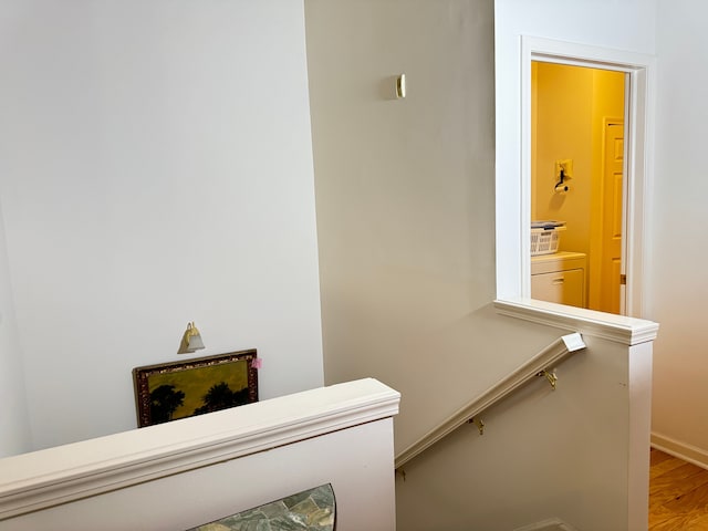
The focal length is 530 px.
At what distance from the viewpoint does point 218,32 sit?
349 cm

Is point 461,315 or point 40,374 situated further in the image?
point 40,374

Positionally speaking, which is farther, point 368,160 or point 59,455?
point 368,160

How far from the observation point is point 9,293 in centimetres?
295

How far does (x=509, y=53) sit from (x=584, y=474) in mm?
1763

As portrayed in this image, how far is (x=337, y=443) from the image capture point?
1427 mm

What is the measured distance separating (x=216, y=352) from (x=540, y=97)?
3249 mm

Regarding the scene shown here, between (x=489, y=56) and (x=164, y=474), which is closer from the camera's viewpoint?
(x=164, y=474)

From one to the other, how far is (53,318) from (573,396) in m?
2.85

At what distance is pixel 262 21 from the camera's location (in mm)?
3611

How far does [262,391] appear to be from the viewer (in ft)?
12.6

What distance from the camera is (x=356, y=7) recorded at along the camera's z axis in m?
3.16

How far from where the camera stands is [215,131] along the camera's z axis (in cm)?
352

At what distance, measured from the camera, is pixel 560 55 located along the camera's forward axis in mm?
2510

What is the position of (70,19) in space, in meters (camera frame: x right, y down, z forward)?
(-1.65, -1.43, 3.10)

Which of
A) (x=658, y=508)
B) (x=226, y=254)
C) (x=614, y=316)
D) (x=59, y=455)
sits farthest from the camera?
(x=226, y=254)

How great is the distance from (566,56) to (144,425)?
3.24 metres

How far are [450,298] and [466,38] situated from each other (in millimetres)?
1224

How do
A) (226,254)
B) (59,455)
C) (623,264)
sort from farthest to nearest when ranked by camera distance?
1. (226,254)
2. (623,264)
3. (59,455)

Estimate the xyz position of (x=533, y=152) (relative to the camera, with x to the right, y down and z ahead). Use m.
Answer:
(1.52, -0.96, 4.53)

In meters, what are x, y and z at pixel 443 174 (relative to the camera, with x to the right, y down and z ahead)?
(0.44, -0.45, 2.66)

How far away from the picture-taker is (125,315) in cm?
336

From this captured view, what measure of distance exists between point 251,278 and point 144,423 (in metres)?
1.16
